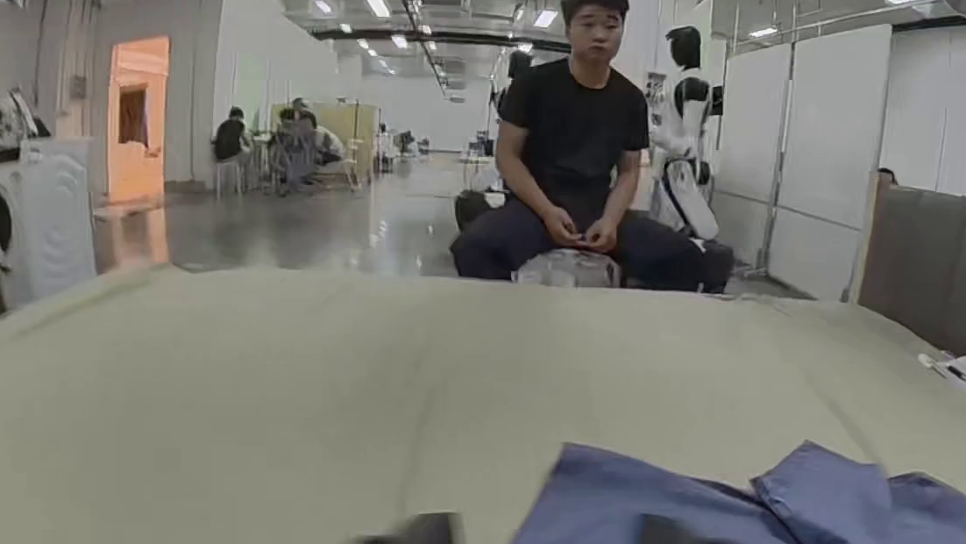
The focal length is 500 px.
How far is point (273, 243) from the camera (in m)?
3.510
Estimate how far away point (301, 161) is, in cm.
554.5
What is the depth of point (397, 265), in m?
3.151
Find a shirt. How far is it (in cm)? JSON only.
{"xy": [578, 129], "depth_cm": 150.4}
